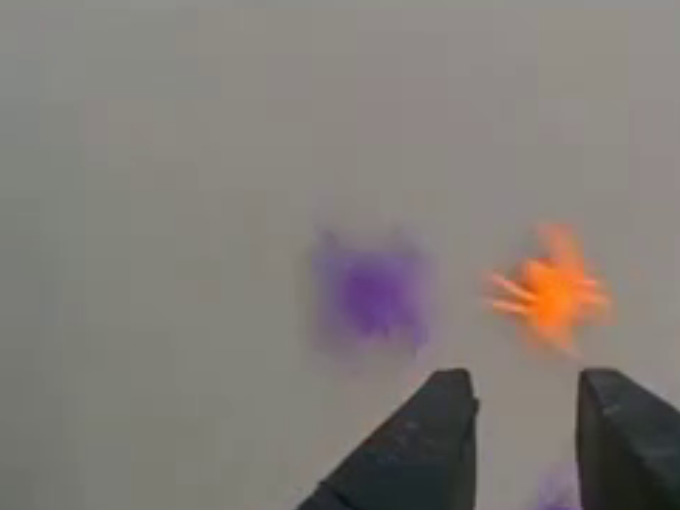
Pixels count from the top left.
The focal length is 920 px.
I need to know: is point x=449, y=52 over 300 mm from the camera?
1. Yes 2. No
2
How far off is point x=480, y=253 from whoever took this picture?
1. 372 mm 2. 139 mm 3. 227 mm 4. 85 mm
3
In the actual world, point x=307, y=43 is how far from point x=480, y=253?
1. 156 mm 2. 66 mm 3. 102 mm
2
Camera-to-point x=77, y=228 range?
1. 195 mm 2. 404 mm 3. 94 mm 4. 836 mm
1
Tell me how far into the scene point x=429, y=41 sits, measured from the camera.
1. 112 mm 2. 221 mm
2
